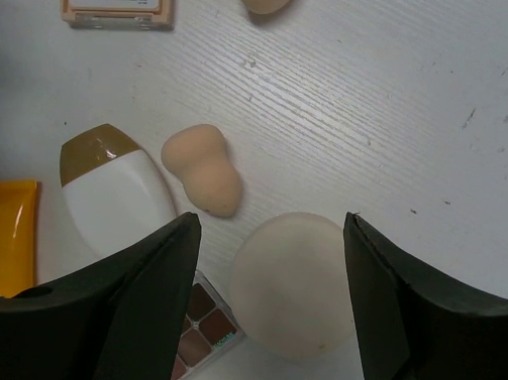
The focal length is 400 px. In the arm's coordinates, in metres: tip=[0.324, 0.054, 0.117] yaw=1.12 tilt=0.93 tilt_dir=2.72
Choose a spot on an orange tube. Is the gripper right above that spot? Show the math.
Orange tube: at (3, 206)
Going straight down, the gripper lands at: (283, 212)
Gap right in the image ~ -0.179 m
Gap up in the image ~ 0.002 m
Image right, in the arm's axes = (cos(yaw), sin(yaw)) = (cos(1.12), sin(1.12)) = (0.436, 0.900)
Image up, in the arm's axes = (-sin(yaw), cos(yaw)) = (-0.900, 0.436)
Move = gap right * image right + gap up * image up = -0.179 * (0.436, 0.900) + 0.002 * (-0.900, 0.436) = (-0.080, -0.160) m
New position = tip + move = (0.324, 0.054) + (-0.080, -0.160) = (0.244, -0.106) m
Length of the move = sqrt((-0.080)**2 + (-0.160)**2) = 0.179 m
Lined up (within 0.02 m)? 0.179 >= 0.02, so no
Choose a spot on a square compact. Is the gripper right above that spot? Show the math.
Square compact: at (210, 329)
Going straight down, the gripper lands at: (283, 212)
Gap right in the image ~ -0.046 m
Gap up in the image ~ -0.075 m
Image right, in the arm's axes = (cos(yaw), sin(yaw)) = (cos(1.12), sin(1.12)) = (0.436, 0.900)
Image up, in the arm's axes = (-sin(yaw), cos(yaw)) = (-0.900, 0.436)
Move = gap right * image right + gap up * image up = -0.046 * (0.436, 0.900) + (-0.075) * (-0.900, 0.436) = (0.047, -0.074) m
New position = tip + move = (0.324, 0.054) + (0.047, -0.074) = (0.371, -0.020) m
Length of the move = sqrt(0.047**2 + (-0.074)**2) = 0.088 m
Lined up (within 0.02 m)? 0.088 >= 0.02, so no
